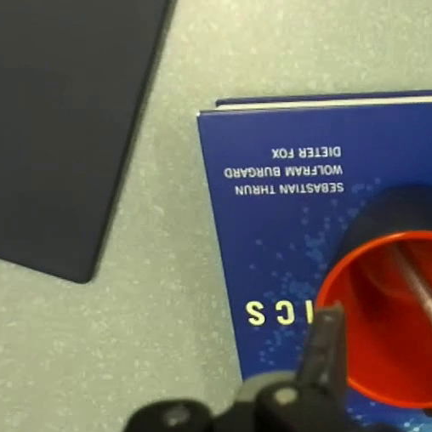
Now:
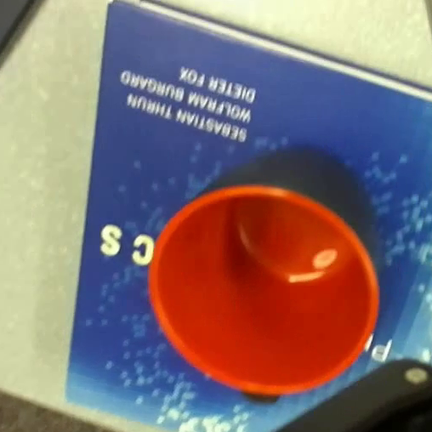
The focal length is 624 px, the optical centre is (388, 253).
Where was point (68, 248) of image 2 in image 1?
[218, 331]
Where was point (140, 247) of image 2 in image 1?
[282, 310]
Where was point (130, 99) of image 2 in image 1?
[237, 189]
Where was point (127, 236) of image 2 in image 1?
[268, 305]
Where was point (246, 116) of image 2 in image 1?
[338, 170]
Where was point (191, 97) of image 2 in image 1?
[287, 170]
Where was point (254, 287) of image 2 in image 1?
[392, 315]
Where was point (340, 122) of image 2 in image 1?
[421, 146]
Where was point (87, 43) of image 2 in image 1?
[183, 155]
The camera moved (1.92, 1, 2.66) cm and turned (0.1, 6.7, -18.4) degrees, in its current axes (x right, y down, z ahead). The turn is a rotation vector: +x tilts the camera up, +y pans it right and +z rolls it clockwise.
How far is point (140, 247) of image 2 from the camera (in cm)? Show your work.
In image 1: (282, 310)
Lens distortion: small
Without the rotation = (282, 310) rotated by (-0.1, -6.7, 18.4) degrees = (193, 263)
Shift in x = 193 - 140 = 53 px
Pixels from centre = 193 - 388 = -195 px
Depth = (focal length * move right - pixels from centre * move ahead) / shift = (624 * 1.92 - (-195) * 2.66) / 53 = (1198.08 - (-518.7)) / 53 = 1716.78 / 53 = 32.4 cm
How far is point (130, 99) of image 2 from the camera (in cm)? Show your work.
In image 1: (237, 189)
Lens distortion: small
Without the rotation = (237, 189) rotated by (-0.1, -6.7, 18.4) degrees = (188, 130)
Shift in x = 188 - 130 = 58 px
Pixels from centre = 188 - 388 = -200 px
Depth = (focal length * move right - pixels from centre * move ahead) / shift = (624 * 1.92 - (-200) * 2.66) / 58 = (1198.08 - (-532)) / 58 = 1730.08 / 58 = 29.8 cm
